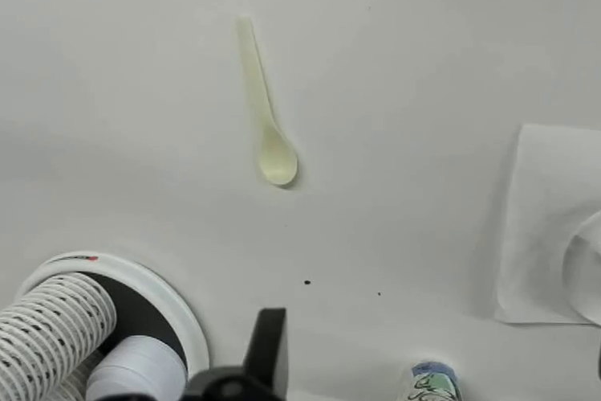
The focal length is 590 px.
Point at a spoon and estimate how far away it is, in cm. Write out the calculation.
Location: (265, 112)
Endpoints: (239, 49), (286, 187)
Size in pixels = sqrt((286 - 239)**2 + (187 - 49)**2) = 146 px
Real size ~ 12.7 cm
Distance from the camera = focal length * real size / size in pixels = 590 * 12.7 / 146 = 51.3 cm
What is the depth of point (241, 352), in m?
0.644
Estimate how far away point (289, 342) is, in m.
0.625
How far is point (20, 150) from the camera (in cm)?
60.5
